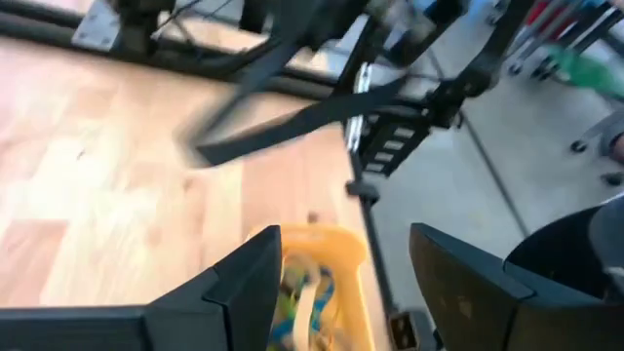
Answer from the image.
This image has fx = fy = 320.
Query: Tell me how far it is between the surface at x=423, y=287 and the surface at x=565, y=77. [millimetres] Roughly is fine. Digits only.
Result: 4563
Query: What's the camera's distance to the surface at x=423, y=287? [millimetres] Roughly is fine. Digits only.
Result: 95
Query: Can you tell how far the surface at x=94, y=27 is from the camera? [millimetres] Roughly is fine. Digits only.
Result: 491
